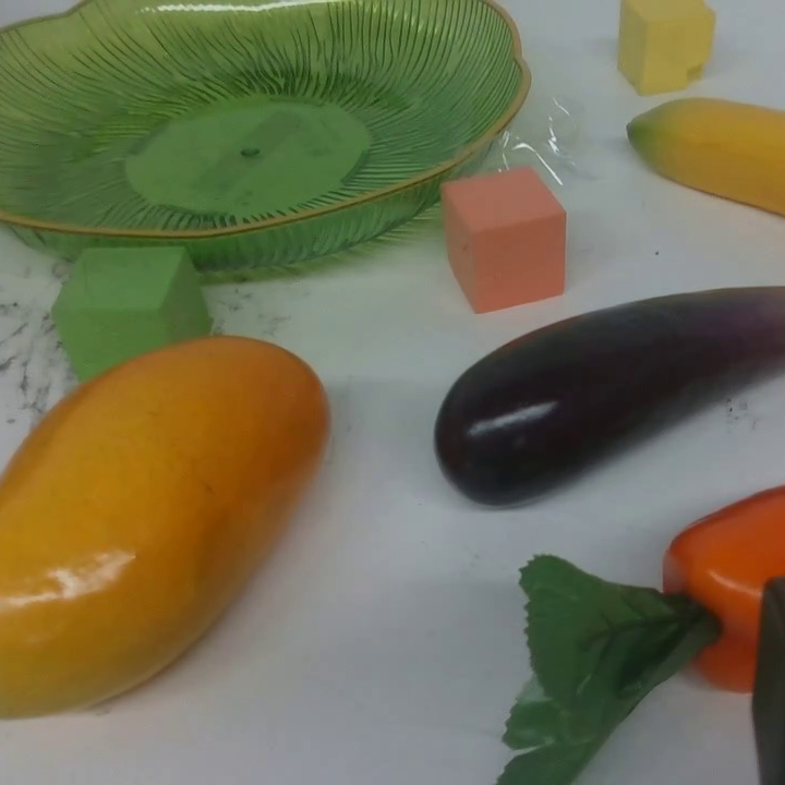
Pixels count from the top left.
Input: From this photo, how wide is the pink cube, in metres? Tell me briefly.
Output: Around 0.043 m across.
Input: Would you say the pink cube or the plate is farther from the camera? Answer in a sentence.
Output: It would be the plate.
